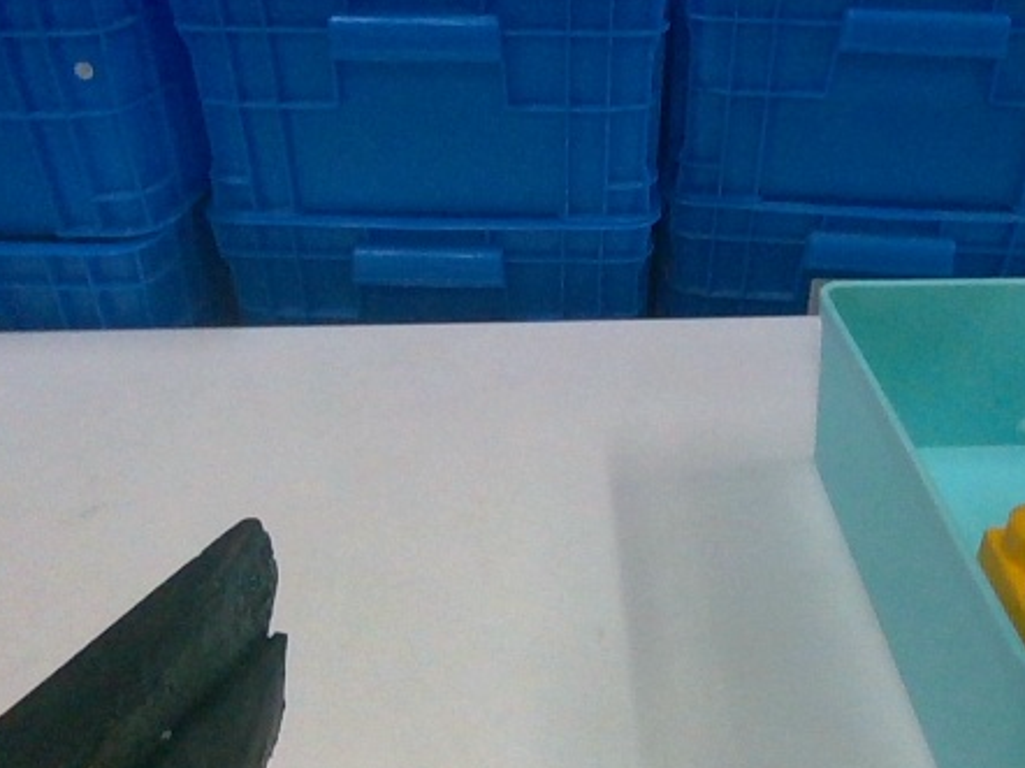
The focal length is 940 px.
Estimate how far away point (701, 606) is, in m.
0.409
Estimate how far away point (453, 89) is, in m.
0.585
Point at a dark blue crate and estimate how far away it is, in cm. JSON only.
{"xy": [302, 272], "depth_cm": 65.4}
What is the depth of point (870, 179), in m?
0.656
